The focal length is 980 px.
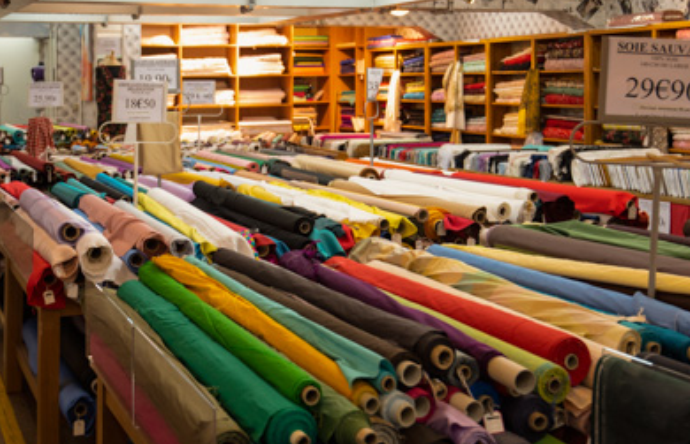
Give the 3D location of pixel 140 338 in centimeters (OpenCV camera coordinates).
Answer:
(-50, 28, 237)

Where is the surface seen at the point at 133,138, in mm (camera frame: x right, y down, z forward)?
(-1189, -467, 5502)

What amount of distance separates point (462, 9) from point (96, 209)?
256 inches

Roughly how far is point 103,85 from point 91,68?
141 cm

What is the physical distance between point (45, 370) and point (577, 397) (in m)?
2.94

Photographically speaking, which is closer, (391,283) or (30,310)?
(391,283)

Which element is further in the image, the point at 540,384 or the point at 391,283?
the point at 391,283

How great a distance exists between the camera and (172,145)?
19.6ft

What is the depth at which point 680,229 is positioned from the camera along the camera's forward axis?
20.5 ft

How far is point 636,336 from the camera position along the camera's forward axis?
7.82 ft

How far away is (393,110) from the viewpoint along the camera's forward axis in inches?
540

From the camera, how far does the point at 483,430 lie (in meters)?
2.01

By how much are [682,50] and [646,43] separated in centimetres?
11

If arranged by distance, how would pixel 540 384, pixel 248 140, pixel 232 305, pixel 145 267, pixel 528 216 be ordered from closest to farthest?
1. pixel 540 384
2. pixel 232 305
3. pixel 145 267
4. pixel 528 216
5. pixel 248 140

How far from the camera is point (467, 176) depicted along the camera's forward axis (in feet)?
19.2

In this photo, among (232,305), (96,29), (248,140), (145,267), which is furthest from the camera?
(96,29)

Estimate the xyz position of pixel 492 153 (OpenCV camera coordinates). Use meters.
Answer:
(1.14, -0.53, 7.60)

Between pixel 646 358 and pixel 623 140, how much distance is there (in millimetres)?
7660

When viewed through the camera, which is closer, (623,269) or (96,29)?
(623,269)

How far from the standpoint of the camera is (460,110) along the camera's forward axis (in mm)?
12358

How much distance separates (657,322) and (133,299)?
1491 millimetres

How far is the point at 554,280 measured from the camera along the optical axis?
9.91 feet

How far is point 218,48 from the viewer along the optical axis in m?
14.3
